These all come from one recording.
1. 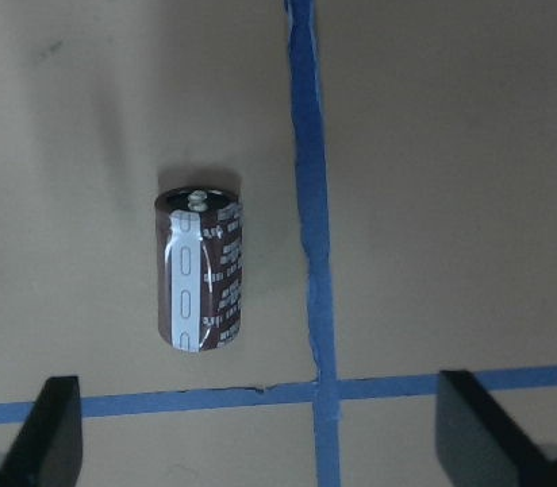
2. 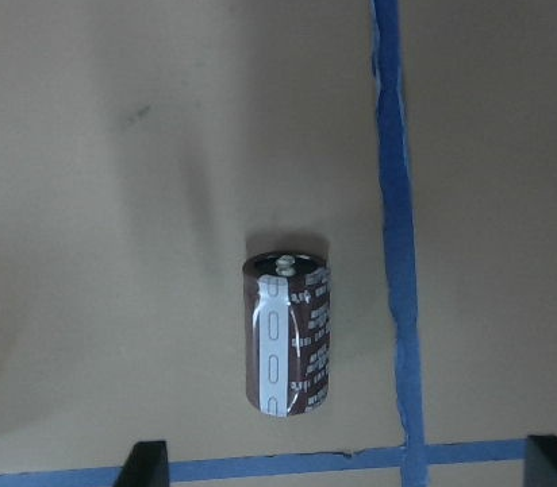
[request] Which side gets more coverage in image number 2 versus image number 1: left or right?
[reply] Left
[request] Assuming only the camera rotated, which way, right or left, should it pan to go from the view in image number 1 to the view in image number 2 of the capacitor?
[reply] Left
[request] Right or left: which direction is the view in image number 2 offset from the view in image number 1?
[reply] Left
